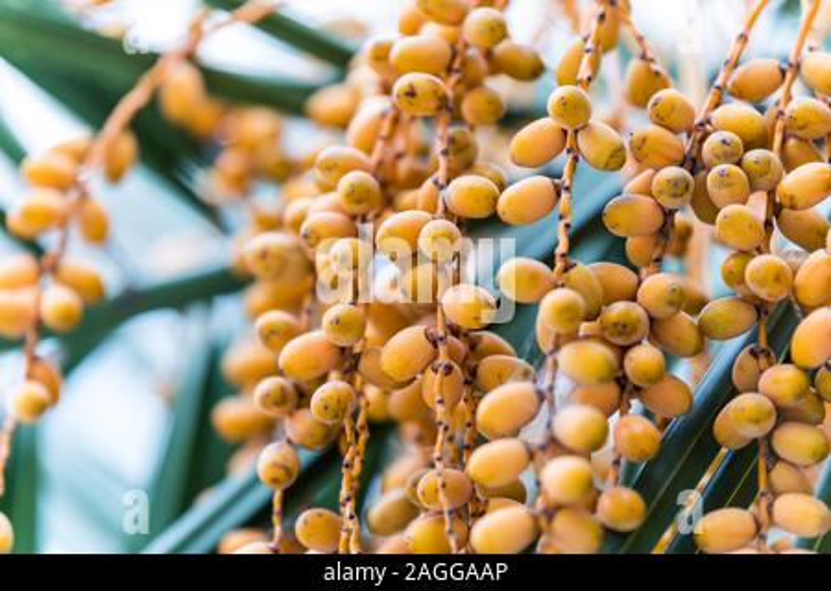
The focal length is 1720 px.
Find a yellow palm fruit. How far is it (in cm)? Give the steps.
Location: (276, 257)
Endpoints: (244, 248), (311, 268)
Apparent span = sqrt((311 - 244)^2 + (268 - 248)^2) = 70 px
Real span ≈ 2.4 cm
Depth = focal length * real span / apparent span = 1720 * 2.4 / 70 = 59.0 cm
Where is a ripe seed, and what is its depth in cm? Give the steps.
Location: (506, 410)
Endpoints: (479, 431), (534, 390)
Apparent span = sqrt((534 - 479)^2 + (431 - 390)^2) = 69 px
Real span ≈ 1.9 cm
Depth = focal length * real span / apparent span = 1720 * 1.9 / 69 = 47.4 cm
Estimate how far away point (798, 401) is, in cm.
49.5
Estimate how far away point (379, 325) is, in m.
0.581
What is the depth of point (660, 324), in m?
0.514
